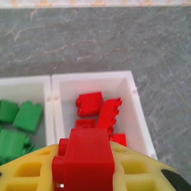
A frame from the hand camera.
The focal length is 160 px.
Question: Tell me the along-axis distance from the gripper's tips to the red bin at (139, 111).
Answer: 12.1 cm

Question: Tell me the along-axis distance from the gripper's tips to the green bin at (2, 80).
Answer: 12.8 cm

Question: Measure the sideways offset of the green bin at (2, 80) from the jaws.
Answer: left: 11.0 cm

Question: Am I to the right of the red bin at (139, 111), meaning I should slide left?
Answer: no

